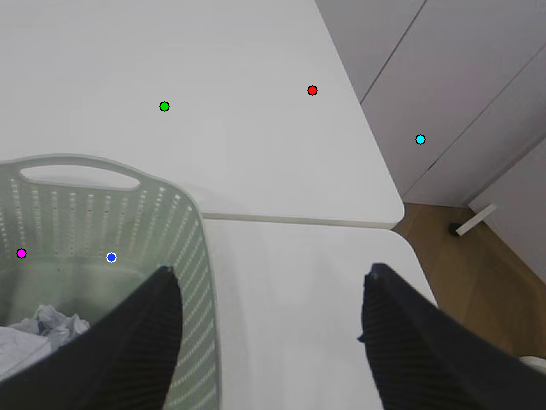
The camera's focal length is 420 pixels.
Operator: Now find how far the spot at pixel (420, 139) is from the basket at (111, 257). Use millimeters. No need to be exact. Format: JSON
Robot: {"answer_mm": 1122}
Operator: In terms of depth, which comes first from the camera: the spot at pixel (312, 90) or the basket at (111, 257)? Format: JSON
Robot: {"answer": "basket at (111, 257)"}
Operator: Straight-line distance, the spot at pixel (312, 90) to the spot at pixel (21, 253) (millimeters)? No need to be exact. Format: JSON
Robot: {"answer_mm": 405}
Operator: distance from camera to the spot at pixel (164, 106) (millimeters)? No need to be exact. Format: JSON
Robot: {"answer_mm": 460}
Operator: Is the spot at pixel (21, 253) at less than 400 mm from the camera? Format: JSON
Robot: {"answer": true}
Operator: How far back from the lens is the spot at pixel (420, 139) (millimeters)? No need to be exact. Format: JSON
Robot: {"answer_mm": 1269}
